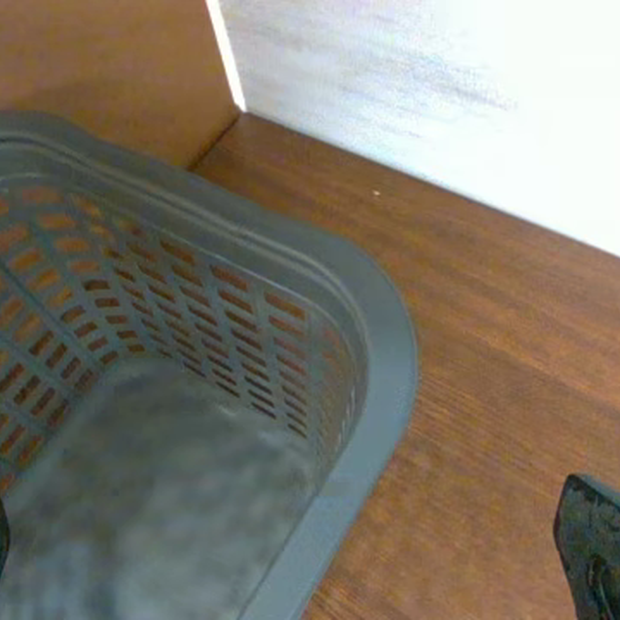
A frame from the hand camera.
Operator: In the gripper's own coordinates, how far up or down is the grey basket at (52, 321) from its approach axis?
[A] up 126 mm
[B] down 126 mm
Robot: [B]
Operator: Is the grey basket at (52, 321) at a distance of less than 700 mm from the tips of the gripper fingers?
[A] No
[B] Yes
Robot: [B]
